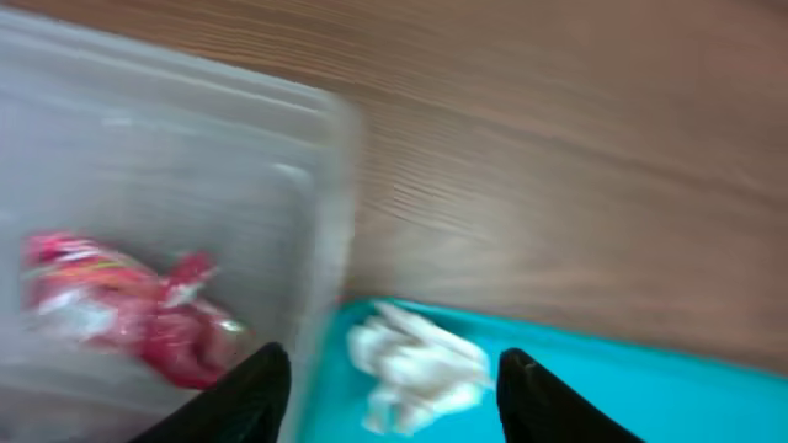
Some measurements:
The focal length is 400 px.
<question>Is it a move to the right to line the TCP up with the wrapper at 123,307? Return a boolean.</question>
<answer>false</answer>
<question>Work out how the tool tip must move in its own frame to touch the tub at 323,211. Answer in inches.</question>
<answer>Using the gripper's own axes, the move from the fingertips to the tub at 323,211 is 2.0 in left, 1.7 in down and 7.2 in forward.</answer>
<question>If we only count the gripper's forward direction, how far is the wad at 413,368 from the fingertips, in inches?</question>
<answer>The wad at 413,368: 3.8 in.</answer>
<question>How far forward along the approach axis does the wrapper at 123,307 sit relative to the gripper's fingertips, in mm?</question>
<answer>The wrapper at 123,307: 124 mm.</answer>
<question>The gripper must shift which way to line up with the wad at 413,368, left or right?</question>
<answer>Looks like right.</answer>
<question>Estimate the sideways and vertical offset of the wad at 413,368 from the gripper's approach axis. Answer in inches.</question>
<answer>To line the gripper up with the wad at 413,368 in its own frame, it should move 0.4 in right and 4.0 in down.</answer>
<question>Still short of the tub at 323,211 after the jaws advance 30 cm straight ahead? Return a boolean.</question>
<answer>false</answer>
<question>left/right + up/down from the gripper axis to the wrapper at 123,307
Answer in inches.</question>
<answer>It's 6.5 in left and 3.2 in down in the gripper's frame.</answer>
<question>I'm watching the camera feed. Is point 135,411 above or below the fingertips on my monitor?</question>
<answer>In the 2D image, point 135,411 is below the fingertips.</answer>
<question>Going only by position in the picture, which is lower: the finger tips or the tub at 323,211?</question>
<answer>The finger tips are lower in the picture.</answer>
